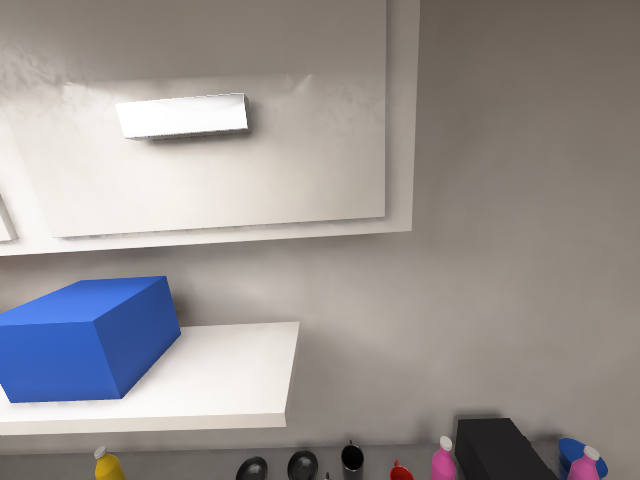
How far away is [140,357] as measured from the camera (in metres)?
0.56

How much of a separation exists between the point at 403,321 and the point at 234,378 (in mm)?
598

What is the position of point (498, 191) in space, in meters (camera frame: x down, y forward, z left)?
(-0.153, 0.723, -0.563)

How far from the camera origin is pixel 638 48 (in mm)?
619

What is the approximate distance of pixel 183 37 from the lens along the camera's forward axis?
0.43m

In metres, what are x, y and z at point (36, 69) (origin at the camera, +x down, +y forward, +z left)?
(-0.331, 0.445, 0.550)

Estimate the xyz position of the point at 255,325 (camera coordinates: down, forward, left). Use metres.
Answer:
(0.275, 0.738, 0.208)

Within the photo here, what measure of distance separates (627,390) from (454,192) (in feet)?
3.63

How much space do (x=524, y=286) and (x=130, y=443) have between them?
176.8 centimetres

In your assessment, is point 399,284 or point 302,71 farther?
point 399,284

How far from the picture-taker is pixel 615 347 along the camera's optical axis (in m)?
0.86

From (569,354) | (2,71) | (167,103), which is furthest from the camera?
(569,354)

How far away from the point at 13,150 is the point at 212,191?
0.44m

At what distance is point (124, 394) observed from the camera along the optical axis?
0.51m

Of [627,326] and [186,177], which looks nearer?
[186,177]

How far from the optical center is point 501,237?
761 millimetres

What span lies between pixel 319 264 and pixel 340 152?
423mm

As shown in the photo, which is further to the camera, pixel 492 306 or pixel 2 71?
pixel 492 306

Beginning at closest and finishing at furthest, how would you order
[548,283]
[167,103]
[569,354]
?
[167,103]
[548,283]
[569,354]

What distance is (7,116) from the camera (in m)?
0.47

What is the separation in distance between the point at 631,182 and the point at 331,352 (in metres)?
1.12

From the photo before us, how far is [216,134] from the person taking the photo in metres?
0.46

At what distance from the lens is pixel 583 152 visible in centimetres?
68.9
